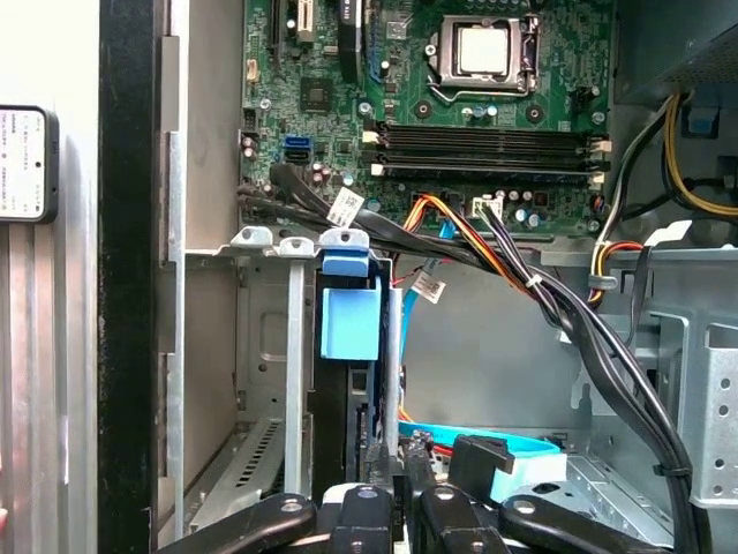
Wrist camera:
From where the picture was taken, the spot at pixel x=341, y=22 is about 23.3 cm away.
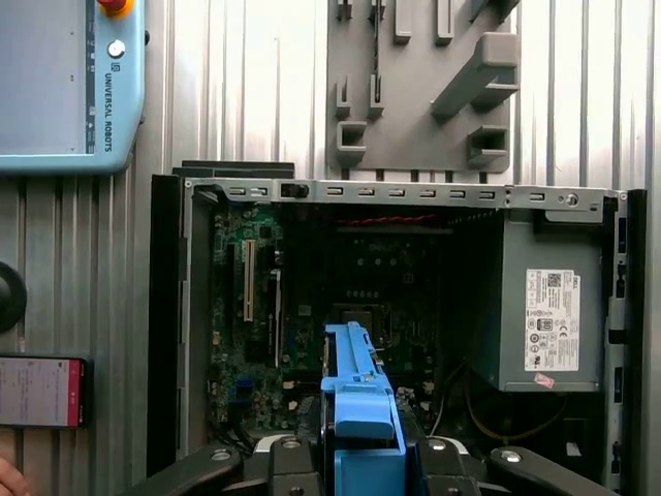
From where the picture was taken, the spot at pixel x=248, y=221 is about 44.0 cm away.
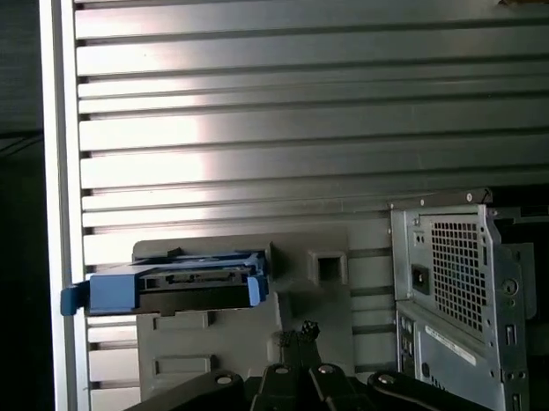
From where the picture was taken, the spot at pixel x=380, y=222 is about 36.0 cm away.
